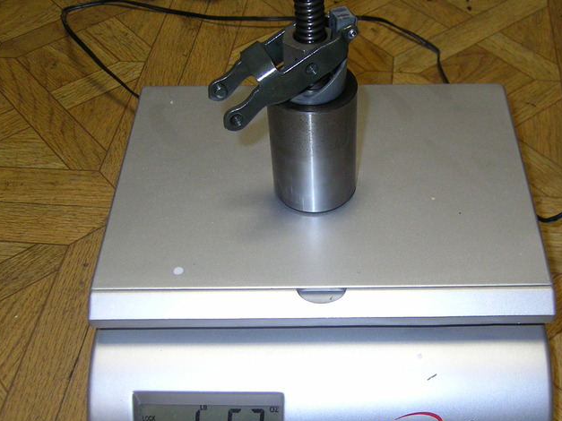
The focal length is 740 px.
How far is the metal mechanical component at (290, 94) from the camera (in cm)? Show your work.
Opposite edges: (297, 0), (297, 211)
Real size ≈ 10.0 cm
Size in pixels = 211 − 0 = 211 px
Depth = focal length × real size / size in pixels = 740 × 10.0 / 211 = 35.1 cm
